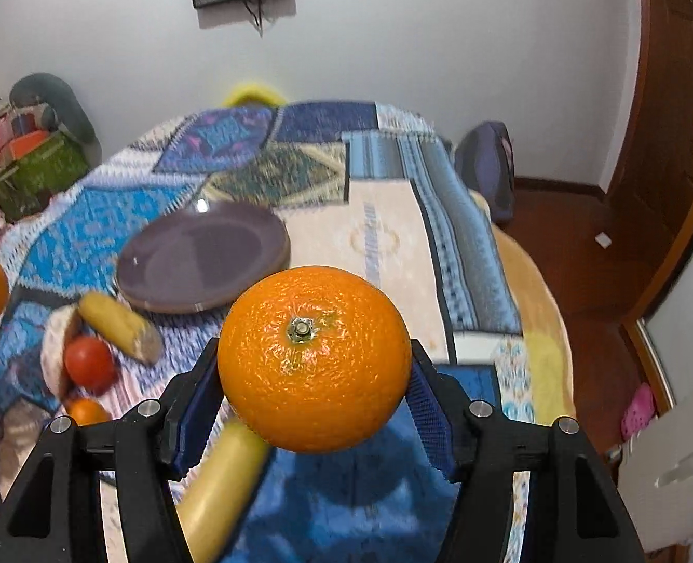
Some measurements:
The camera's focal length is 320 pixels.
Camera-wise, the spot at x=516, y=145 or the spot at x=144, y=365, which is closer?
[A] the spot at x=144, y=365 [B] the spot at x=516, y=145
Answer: [A] the spot at x=144, y=365
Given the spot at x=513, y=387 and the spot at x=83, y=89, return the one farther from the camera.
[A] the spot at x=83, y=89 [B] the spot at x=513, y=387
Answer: [A] the spot at x=83, y=89
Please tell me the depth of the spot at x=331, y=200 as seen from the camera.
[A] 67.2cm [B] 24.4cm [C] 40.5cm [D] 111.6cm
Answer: [C] 40.5cm
